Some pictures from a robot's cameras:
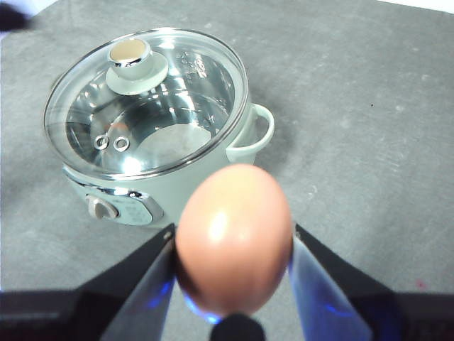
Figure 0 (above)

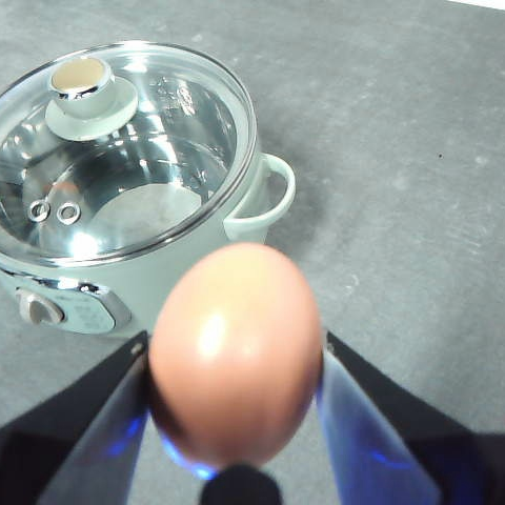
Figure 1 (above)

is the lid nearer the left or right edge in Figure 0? Left
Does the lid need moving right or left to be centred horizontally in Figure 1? Right
